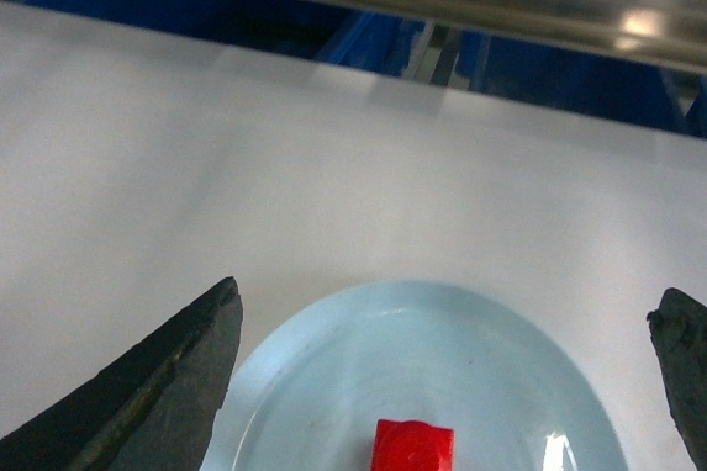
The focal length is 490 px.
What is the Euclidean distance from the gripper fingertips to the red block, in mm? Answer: 101mm
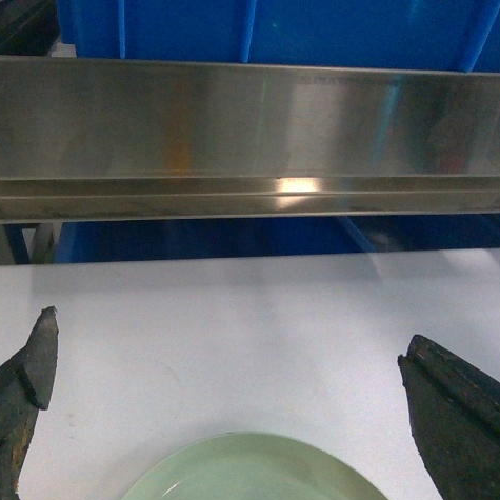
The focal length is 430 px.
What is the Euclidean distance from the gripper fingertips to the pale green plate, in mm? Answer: 179mm
